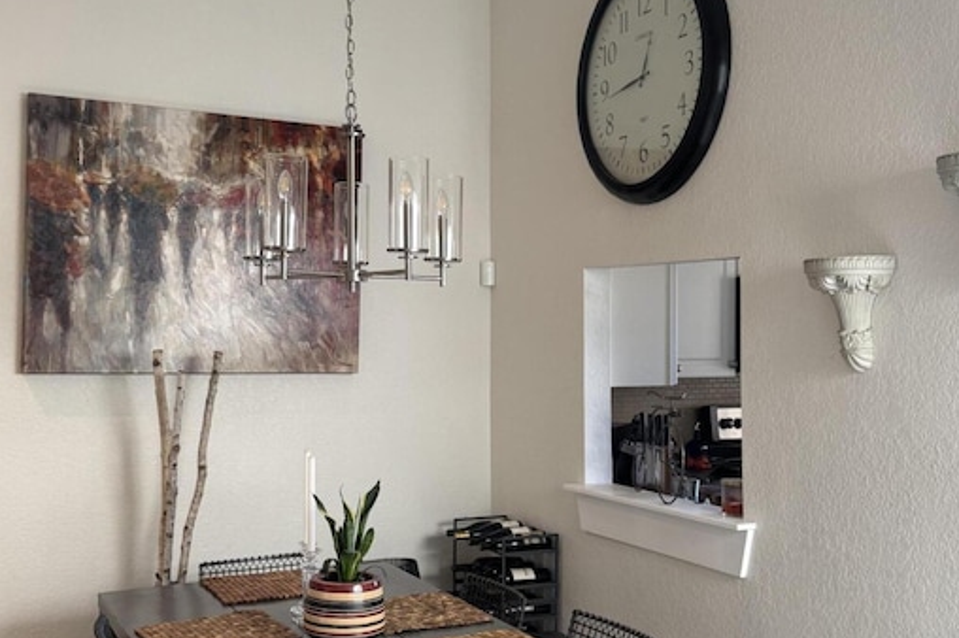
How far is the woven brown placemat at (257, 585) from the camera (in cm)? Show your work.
Opposite edges: (201, 586), (301, 575)
Physical span ≈ 29.1 cm
Span in the image = √((301 − 201)² + (586 − 575)²) = 101 px
Focal length ≈ 1150 px
Distance from the camera = focal length × physical span ÷ span in the image = 1150 × 29.1 ÷ 101 = 331.3 cm
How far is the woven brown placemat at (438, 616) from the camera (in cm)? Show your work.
Opposite edges: (385, 626), (488, 615)
Physical span ≈ 27.6 cm
Span in the image = √((488 − 385)² + (626 − 615)²) = 104 px
Distance from the camera = focal length × physical span ÷ span in the image = 1150 × 27.6 ÷ 104 = 305.2 cm
